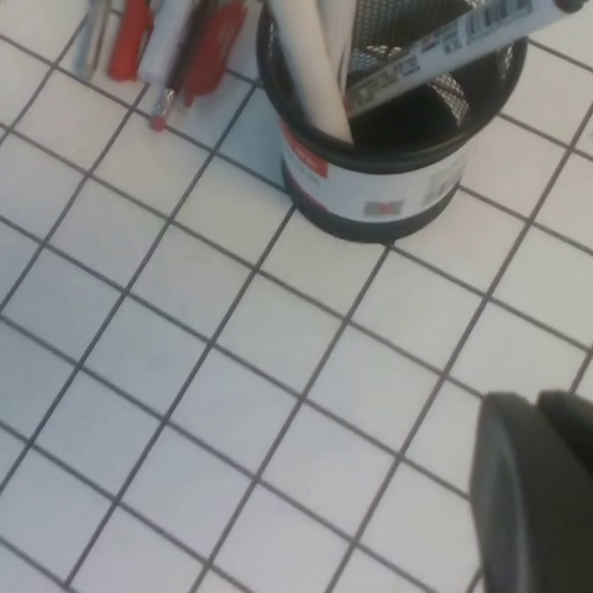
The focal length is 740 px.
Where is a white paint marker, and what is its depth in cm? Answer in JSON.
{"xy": [299, 30], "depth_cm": 25.4}
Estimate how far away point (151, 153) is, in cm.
36.4
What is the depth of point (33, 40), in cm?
38.5
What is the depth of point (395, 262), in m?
0.34
